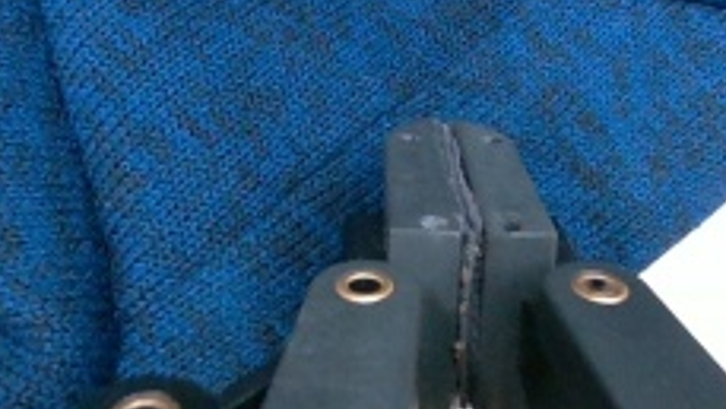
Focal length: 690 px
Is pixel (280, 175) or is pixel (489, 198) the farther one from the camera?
Pixel (280, 175)
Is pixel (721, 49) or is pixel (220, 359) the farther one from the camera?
Pixel (721, 49)
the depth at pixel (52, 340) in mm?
Roughly 100 mm
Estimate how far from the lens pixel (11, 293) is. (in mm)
Roughly 98 mm
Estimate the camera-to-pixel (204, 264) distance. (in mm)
Roughly 109 mm
